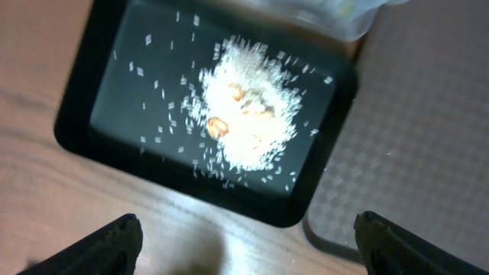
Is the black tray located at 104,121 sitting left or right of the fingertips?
Left.

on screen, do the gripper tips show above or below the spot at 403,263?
Above.

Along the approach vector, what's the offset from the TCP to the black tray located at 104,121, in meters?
Around 0.192m.

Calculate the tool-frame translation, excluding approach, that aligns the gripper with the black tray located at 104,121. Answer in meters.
0.163m to the left / 0.036m down.

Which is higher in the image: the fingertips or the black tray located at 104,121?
The black tray located at 104,121.

